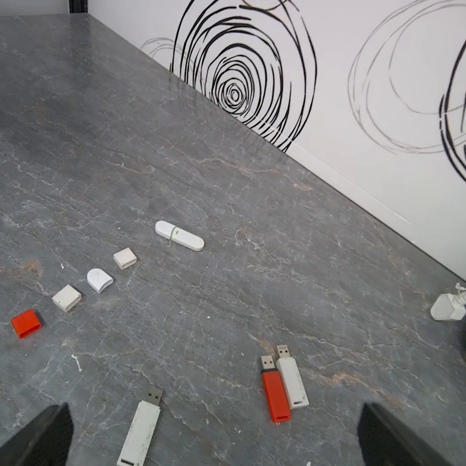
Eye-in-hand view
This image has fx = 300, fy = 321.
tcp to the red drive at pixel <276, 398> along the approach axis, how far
Roughly 12.1 cm.
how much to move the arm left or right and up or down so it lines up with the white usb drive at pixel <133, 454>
Approximately 6.0 cm to the left and 13.1 cm down.
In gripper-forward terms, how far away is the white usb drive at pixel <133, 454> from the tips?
That'd be 6.7 cm.
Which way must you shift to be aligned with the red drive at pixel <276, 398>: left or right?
Right for the red drive at pixel <276, 398>.
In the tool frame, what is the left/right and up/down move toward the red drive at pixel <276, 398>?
To center the red drive at pixel <276, 398> on the tool axis, the gripper moves 5.2 cm to the right and 14.4 cm down.
